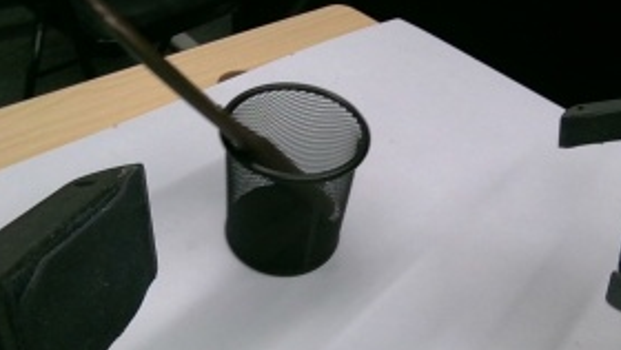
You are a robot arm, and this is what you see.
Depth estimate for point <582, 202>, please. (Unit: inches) 16.3
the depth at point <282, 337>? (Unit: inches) 11.8
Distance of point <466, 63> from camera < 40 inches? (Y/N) Y
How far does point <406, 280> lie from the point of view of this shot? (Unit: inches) 13.3
